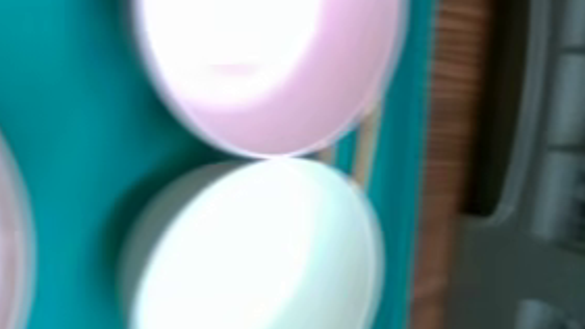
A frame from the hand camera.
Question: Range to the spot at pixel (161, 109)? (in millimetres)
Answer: about 283 mm

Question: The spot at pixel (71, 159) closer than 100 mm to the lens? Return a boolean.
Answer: false

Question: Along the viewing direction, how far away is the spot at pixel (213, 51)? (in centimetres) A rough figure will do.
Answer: about 29 cm

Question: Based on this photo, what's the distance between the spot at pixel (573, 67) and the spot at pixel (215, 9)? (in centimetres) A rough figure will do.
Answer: about 20 cm

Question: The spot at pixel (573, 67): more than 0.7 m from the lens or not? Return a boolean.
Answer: false

